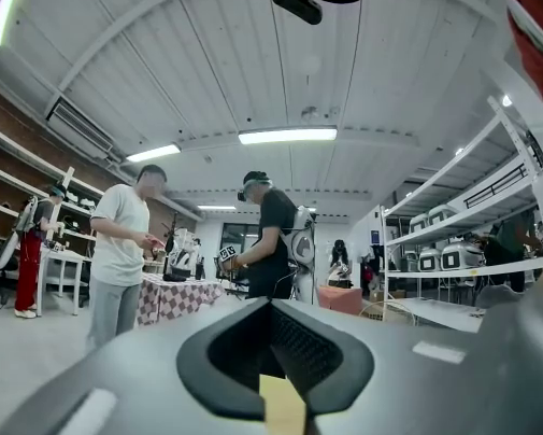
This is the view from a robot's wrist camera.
Relative to the camera, the red-and-white checked cloth at (179, 298) sits at a depth of 1.1 m.
Relative to the camera, the point at (272, 171) sits at a depth of 2.9 m.
Comparing the point at (211, 156) and the point at (312, 110), the smaller distance from the camera belongs to the point at (312, 110).
The distance separating the point at (339, 225) and the red-and-white checked cloth at (179, 298) is roughly 5.0 m.
The z-distance from the camera to the point at (233, 179) is 3.2 m.
The estimated depth of the point at (394, 101) from the camera is 1.4 m.
Out of the point at (339, 225) and the point at (324, 295), closest to the camera is the point at (324, 295).
The distance separating the point at (394, 101) and the point at (211, 156) is roughly 2.7 m.
